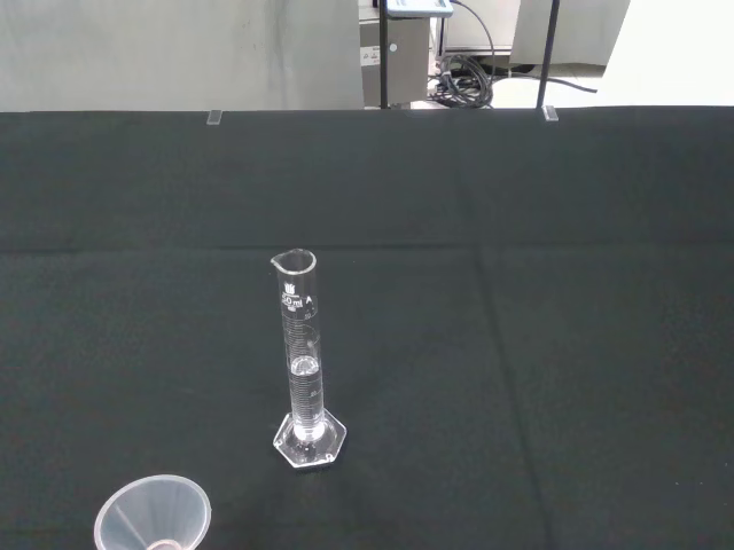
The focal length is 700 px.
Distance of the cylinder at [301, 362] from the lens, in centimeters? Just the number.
52.7

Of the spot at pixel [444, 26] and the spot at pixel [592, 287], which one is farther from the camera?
spot at pixel [444, 26]

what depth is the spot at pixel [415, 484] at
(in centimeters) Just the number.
57.1

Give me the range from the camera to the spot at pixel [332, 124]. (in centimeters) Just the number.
103.0

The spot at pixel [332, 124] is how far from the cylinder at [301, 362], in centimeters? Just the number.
58.0

